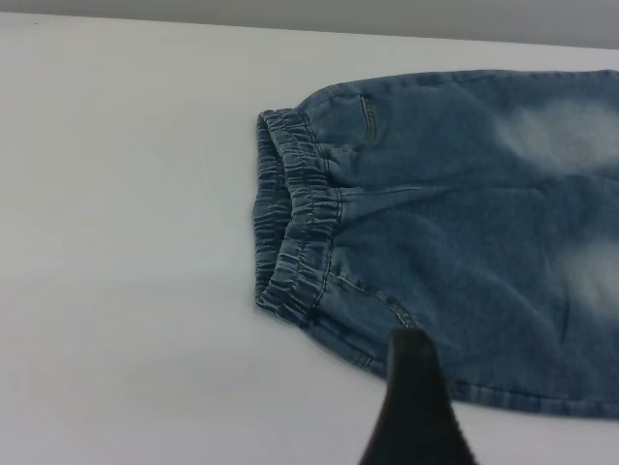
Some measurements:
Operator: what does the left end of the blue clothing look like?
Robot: it's gathered and ruffled, like an elastic band.
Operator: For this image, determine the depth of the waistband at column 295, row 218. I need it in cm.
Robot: 53.0
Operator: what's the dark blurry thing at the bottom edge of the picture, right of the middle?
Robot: it looks like a black finger of the gripper, out of focus.
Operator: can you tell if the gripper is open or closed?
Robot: not clear, only one dark finger-like shape shows
